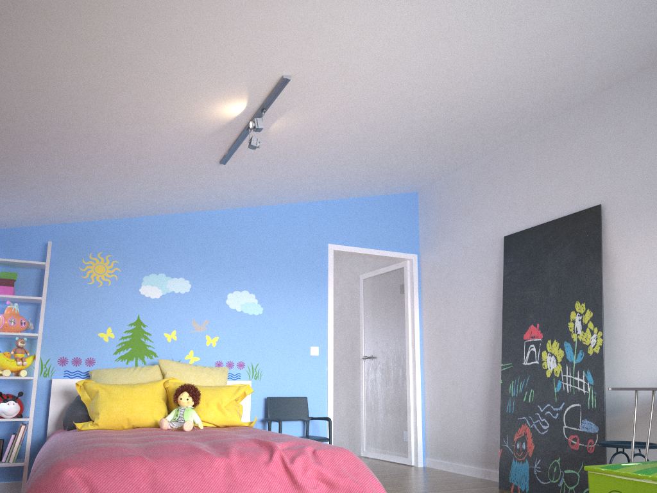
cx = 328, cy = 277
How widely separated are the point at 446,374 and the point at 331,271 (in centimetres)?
148

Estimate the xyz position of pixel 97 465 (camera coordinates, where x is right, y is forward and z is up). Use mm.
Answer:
(-1011, 2484, -821)

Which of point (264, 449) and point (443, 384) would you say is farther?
point (443, 384)

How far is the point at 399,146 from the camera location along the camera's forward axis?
434 centimetres

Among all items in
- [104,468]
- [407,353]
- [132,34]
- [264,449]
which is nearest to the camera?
[132,34]

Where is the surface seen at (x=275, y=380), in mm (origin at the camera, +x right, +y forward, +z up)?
(-472, 5065, -914)

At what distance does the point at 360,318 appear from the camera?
6.66 m

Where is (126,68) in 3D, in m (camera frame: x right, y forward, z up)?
(-0.86, 2.42, 0.89)

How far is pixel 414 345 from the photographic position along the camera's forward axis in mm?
5760

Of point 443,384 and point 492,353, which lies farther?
point 443,384

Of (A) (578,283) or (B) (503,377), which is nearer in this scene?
(A) (578,283)

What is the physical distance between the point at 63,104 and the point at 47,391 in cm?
251

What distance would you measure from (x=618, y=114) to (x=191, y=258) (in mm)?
3483

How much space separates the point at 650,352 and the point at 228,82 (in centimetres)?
299

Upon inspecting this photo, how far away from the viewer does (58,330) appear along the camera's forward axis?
438 centimetres

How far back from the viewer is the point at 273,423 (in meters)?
4.99

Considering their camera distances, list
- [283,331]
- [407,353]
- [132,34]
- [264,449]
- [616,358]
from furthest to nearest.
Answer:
[407,353] → [283,331] → [616,358] → [264,449] → [132,34]

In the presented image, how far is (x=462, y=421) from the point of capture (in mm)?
5136

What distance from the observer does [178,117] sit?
118 inches

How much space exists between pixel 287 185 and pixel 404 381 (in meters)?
2.40

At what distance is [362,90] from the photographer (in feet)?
10.3

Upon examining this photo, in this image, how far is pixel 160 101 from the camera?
279 centimetres

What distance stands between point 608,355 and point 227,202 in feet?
10.5
